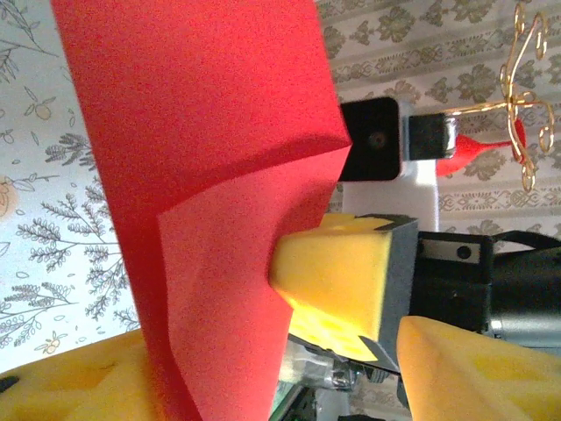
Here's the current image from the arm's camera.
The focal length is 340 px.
which is nearer, pixel (34, 348) or pixel (230, 271)
pixel (230, 271)
Hey, which is nearer the camera, pixel (370, 275) or pixel (525, 298)?
pixel (370, 275)
Range to pixel (434, 369) (metres)? No need to be exact.
0.07 m
Quick one: depth of pixel (429, 80) (metres)? No need to be exact.
0.65 m
Need depth of pixel (310, 304) from the camera. Use metres. No need to be exact.
0.10 m
Compute the norm of the vector from pixel (34, 348) to pixel (370, 275). Use metres. No need to be exact.
0.21 m
